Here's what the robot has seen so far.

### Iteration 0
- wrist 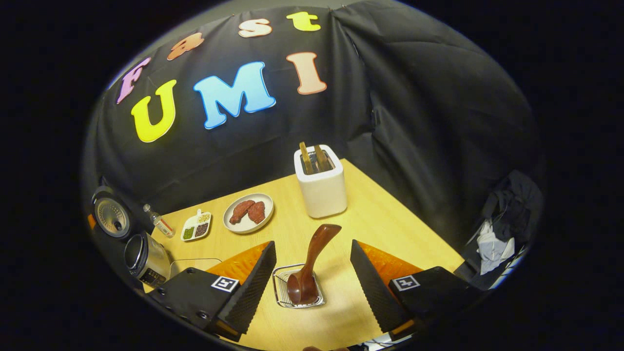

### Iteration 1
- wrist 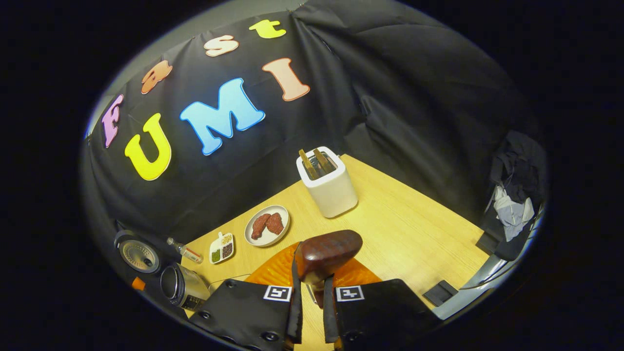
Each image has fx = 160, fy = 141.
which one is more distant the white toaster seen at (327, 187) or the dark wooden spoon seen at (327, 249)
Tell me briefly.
Probably the white toaster.
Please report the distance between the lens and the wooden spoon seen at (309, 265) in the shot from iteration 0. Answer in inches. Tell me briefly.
Depth: 8.0 inches.
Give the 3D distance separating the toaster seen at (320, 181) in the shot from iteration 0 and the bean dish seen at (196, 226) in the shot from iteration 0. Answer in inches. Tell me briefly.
roughly 21.6 inches
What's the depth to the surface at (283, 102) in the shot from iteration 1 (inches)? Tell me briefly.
Somewhere near 27.2 inches.
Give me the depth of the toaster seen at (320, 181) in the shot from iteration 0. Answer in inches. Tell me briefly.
Approximately 14.5 inches.
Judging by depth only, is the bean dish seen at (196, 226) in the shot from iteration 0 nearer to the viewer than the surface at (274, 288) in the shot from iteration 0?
No
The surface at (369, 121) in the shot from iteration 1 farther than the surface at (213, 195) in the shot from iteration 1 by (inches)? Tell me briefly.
by 4.5 inches
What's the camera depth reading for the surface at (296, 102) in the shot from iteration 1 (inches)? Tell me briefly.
28.1 inches from the camera.
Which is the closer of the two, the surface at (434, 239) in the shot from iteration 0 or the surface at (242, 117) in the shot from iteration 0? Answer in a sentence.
Pretty sure it's the surface at (434, 239) in the shot from iteration 0.
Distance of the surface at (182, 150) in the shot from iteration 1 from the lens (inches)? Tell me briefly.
About 21.6 inches from the camera.
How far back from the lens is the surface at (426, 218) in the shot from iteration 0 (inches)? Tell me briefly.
The depth is 27.6 inches.
